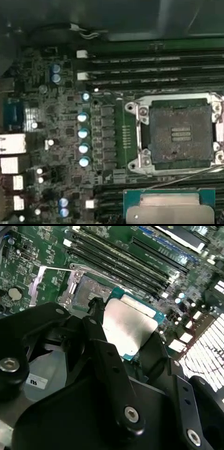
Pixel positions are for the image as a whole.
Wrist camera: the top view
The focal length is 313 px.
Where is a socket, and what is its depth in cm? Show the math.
Location: (177, 135)
Edges: (178, 95), (181, 173)
Span in pixels = √((181 - 178)² + (173 - 95)²) = 78 px
Physical span ≈ 7.5 cm
Distance from the camera = focal length · physical span / span in pixels = 313 · 7.5 / 78 = 30.1 cm
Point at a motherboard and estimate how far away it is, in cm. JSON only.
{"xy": [57, 94], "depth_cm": 29.7}
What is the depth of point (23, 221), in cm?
28.8
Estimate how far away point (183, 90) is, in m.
0.30
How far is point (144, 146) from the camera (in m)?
0.30
